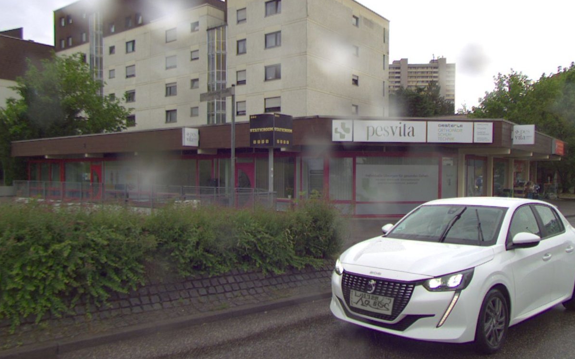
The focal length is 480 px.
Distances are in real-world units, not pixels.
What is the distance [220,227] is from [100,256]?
1786 mm

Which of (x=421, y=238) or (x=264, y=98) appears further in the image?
(x=264, y=98)

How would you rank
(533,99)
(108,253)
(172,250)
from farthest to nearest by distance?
(533,99), (172,250), (108,253)

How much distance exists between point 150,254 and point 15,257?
4.78 feet

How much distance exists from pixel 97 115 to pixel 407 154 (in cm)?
2972

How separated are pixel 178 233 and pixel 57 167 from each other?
31.8 metres

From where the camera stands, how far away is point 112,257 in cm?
536

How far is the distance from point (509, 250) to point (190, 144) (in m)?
19.0

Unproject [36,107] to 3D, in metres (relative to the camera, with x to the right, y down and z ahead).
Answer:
(-19.33, -5.29, 35.91)

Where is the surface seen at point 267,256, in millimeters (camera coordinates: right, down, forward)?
(-297, 1097, 7005)

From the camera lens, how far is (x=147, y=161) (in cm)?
2749

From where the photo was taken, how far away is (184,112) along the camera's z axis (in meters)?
47.9

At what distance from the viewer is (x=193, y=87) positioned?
47.0 metres

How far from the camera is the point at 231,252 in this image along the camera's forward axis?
21.5ft

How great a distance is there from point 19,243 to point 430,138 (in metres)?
16.8

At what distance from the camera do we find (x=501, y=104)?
41860 mm

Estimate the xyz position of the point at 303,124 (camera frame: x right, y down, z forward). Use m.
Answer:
(0.64, -2.13, 19.05)

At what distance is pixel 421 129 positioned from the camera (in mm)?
19057

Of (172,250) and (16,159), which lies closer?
(172,250)

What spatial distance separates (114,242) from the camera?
5.43 m

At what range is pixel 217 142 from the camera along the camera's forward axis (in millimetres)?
21997

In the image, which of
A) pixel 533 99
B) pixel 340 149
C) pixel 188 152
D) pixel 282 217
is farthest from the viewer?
pixel 533 99

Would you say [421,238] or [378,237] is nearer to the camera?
[421,238]
